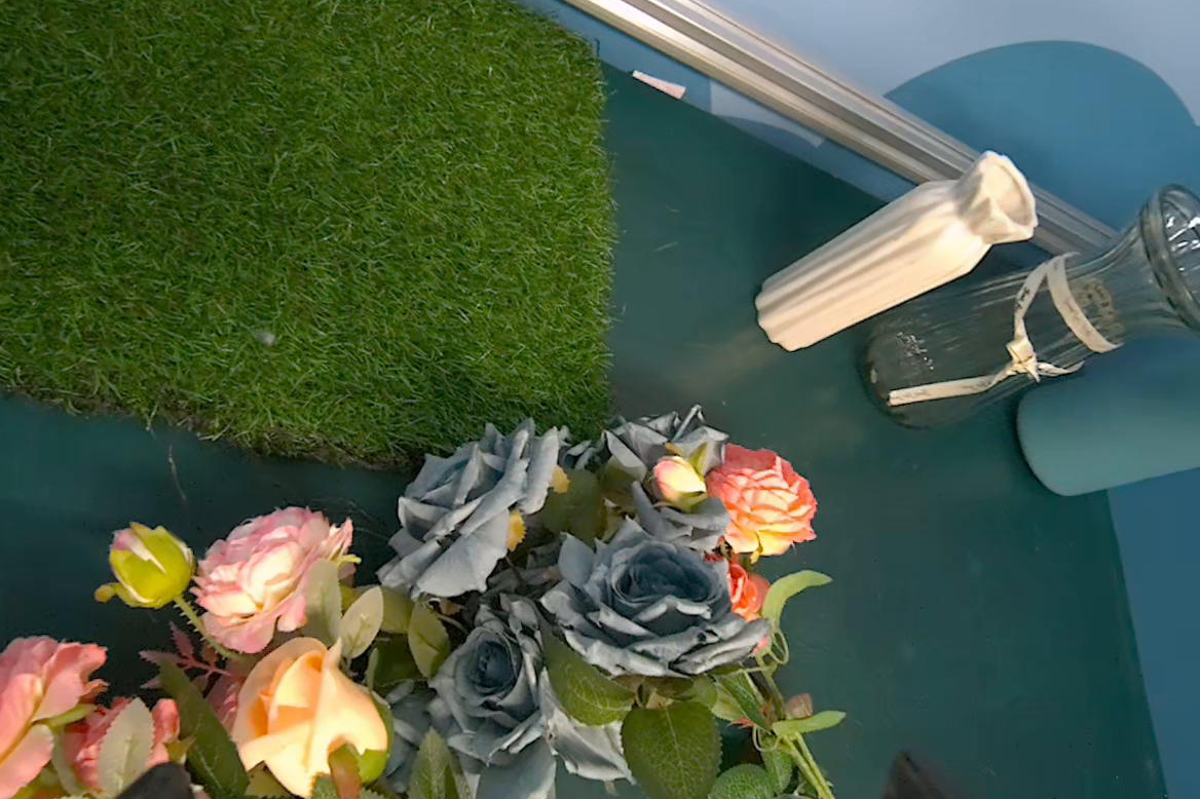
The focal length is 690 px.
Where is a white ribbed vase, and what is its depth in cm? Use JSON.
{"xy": [931, 236], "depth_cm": 41.3}
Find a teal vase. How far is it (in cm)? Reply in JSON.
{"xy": [1170, 412], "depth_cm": 54.4}
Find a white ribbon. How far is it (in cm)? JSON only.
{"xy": [1047, 275], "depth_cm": 45.8}
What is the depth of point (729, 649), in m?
0.27
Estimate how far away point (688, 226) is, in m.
0.52
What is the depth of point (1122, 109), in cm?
56.3
